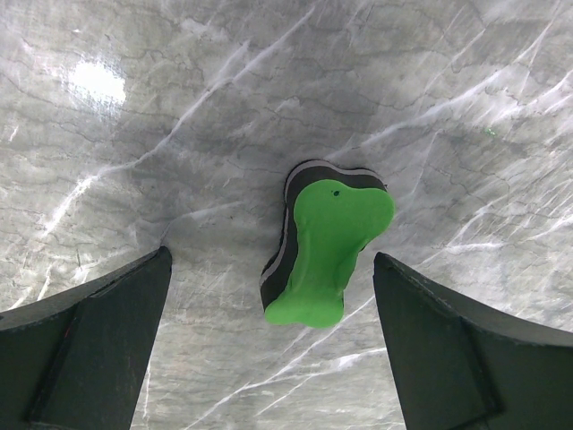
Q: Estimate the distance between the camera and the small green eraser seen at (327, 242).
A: The camera is 13.1 cm from the small green eraser seen at (327, 242).
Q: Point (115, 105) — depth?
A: 11.4 cm.
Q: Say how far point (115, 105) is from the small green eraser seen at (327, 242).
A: Straight line: 8.7 cm.
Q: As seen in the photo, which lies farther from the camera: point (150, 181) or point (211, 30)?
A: Probably point (150, 181).
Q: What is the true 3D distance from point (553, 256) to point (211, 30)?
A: Looks like 18.8 cm.
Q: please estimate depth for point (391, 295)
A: I'd estimate 12.3 cm.
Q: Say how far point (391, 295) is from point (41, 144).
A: Somewhere around 13.3 cm.
